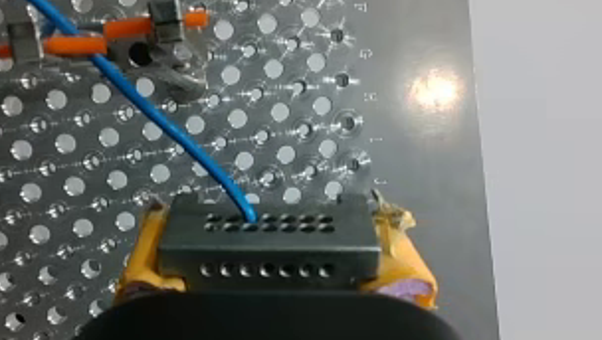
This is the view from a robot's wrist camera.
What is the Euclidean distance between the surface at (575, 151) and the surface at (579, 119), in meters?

Close to 0.017 meters.

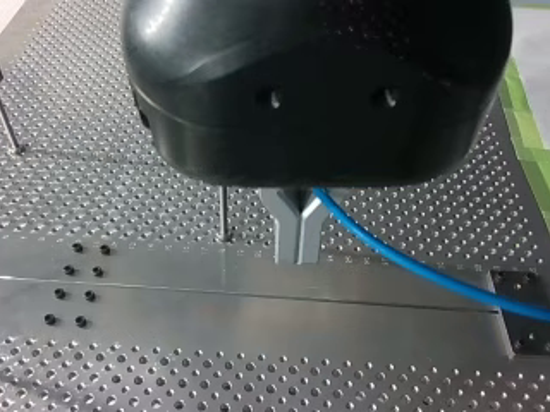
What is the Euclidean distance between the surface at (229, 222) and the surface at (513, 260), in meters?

Close to 0.318 meters.

